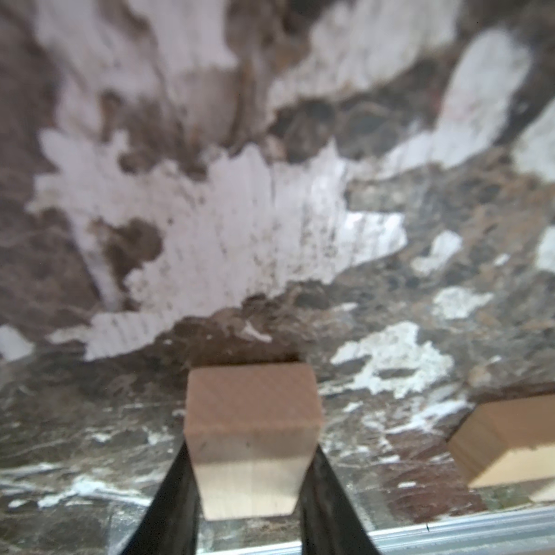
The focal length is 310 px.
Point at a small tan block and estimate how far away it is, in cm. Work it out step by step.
Pixel: (253, 421)
Edge pixels: (187, 444), (318, 438)
Apparent size = √((318 - 187)² + (444 - 438)²) = 131 px
True size ≈ 2.7 cm
Depth = focal length · true size / apparent size = 310 · 2.7 / 131 = 6.4 cm
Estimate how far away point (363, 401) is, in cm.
9.0
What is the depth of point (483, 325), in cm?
7.3
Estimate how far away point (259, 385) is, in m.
0.067
